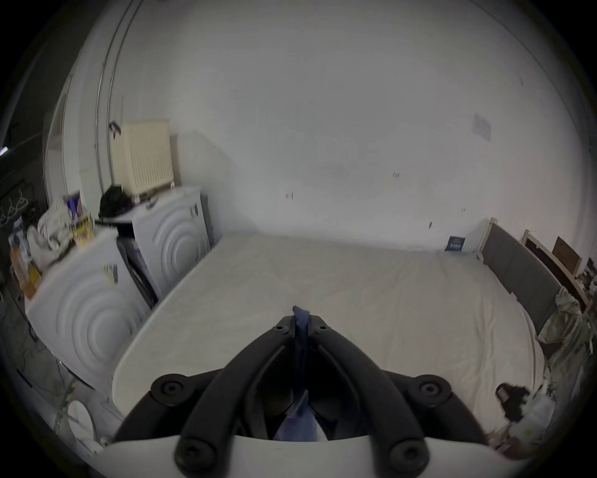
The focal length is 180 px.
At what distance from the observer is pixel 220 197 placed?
1202mm

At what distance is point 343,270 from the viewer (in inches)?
33.83

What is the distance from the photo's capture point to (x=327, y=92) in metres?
0.77

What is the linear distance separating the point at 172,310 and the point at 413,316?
3.255 feet

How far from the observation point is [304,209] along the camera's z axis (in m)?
1.13

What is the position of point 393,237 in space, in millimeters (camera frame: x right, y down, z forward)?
(643, -11, 1098)

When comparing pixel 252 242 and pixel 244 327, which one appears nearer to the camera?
pixel 244 327

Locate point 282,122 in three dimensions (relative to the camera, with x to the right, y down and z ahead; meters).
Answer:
(-0.095, -0.695, 0.900)

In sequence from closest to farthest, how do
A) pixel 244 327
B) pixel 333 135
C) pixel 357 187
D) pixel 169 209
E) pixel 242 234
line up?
pixel 244 327, pixel 169 209, pixel 333 135, pixel 357 187, pixel 242 234

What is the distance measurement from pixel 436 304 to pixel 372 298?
1.103ft

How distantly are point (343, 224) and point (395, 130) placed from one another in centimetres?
68.1

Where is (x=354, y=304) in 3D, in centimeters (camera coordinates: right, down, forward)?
(22.5, 26.3, 66.3)

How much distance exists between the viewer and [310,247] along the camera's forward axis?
1.04 m

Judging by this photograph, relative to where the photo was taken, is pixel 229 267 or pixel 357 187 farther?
pixel 357 187

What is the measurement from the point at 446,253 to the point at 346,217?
83.0 cm

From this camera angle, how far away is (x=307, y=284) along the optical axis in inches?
30.23

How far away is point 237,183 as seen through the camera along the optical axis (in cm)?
113.0

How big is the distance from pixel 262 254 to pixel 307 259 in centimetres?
24.6

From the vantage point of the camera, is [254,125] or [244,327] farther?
[254,125]

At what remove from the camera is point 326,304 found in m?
0.66

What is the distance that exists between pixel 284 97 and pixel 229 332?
1.21 m

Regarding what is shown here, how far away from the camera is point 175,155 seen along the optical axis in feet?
3.60

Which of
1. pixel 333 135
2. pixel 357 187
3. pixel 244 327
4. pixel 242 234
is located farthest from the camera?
pixel 242 234
